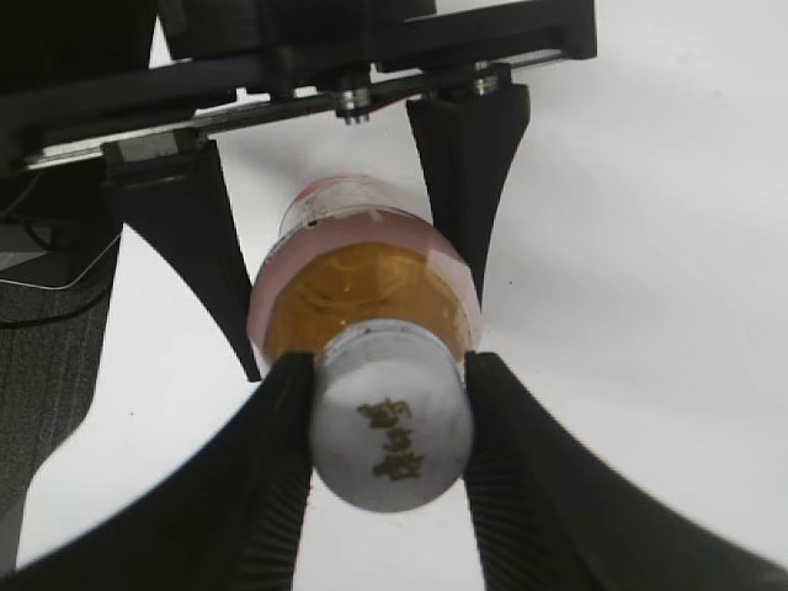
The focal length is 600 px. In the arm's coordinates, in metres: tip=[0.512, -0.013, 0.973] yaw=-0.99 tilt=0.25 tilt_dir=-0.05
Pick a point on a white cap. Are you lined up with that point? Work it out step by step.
White cap: at (390, 426)
Going straight down, the gripper lands at: (391, 399)
Offset right in the picture ≈ -0.004 m
Offset up in the picture ≈ 0.005 m (measured in the arm's xy plane; from this camera angle, the point appears below the landing spot)
Picture right, in the arm's axes = (cos(yaw), sin(yaw)) = (cos(-0.99), sin(-0.99)) = (0.549, -0.836)
Picture up, in the arm's axes = (-sin(yaw), cos(yaw)) = (0.836, 0.549)
Move = offset right × picture right + offset up × picture up = -0.004 × (0.549, -0.836) + 0.005 × (0.836, 0.549) = (0.002, 0.006) m
Target = tip + move = (0.512, -0.013) + (0.002, 0.006) = (0.514, -0.007) m
Distance to move = √(0.002² + 0.006²) = 0.006 m
Lined up (within 0.02 m)? 0.006 < 0.02, so yes
